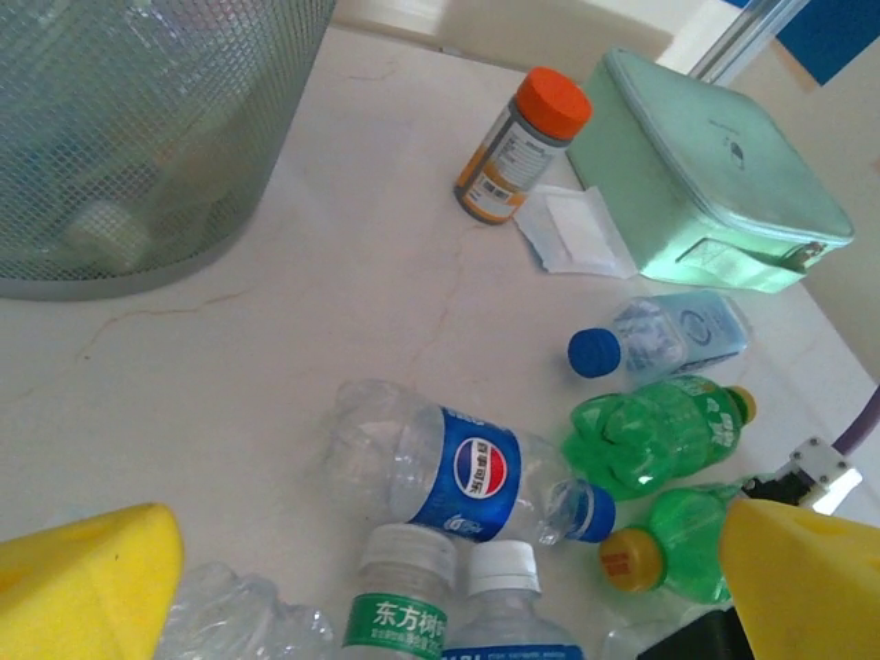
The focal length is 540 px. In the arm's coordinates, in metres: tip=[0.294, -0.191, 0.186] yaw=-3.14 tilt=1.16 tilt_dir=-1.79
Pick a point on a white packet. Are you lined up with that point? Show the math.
White packet: at (571, 227)
Where the gripper would land if it went straight down: (280, 636)
Gap right in the image ≈ 0.198 m
Gap up in the image ≈ 0.329 m
Image right, in the arm's axes = (cos(yaw), sin(yaw)) = (cos(-3.14), sin(-3.14)) = (-1.000, -0.002)
Image up, in the arm's axes = (-sin(yaw), cos(yaw)) = (0.002, -1.000)
Move = gap right × image right + gap up × image up = 0.198 × (-1.000, -0.002) + 0.329 × (0.002, -1.000) = (-0.197, -0.329) m
Target = tip + move = (0.294, -0.191) + (-0.197, -0.329) = (0.097, -0.520) m
Length of the move = √((-0.197)² + (-0.329)²) = 0.383 m
Lined up (within 0.02 m)? 0.383 ≥ 0.02, so no
